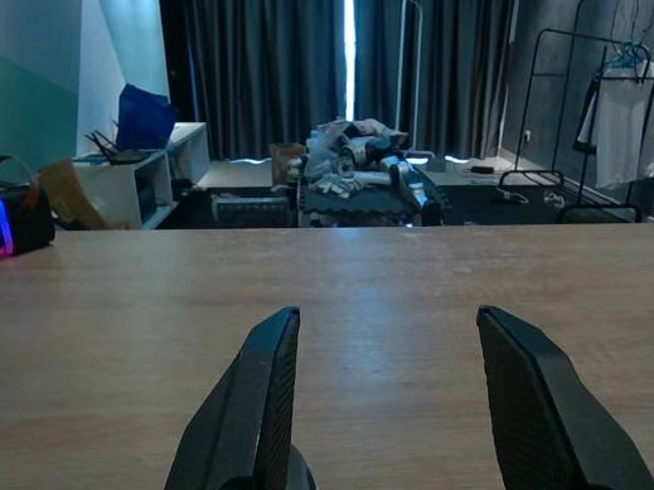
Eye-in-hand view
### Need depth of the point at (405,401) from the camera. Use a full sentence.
The point at (405,401) appears at a camera distance of 354 millimeters.

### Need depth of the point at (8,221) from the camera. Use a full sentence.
The point at (8,221) appears at a camera distance of 590 millimeters.

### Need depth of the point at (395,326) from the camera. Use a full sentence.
The point at (395,326) appears at a camera distance of 452 millimeters.

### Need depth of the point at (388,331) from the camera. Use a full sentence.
The point at (388,331) appears at a camera distance of 445 millimeters.

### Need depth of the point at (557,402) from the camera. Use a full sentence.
The point at (557,402) appears at a camera distance of 74 millimeters.

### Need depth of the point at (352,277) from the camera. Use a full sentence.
The point at (352,277) appears at a camera distance of 553 millimeters.

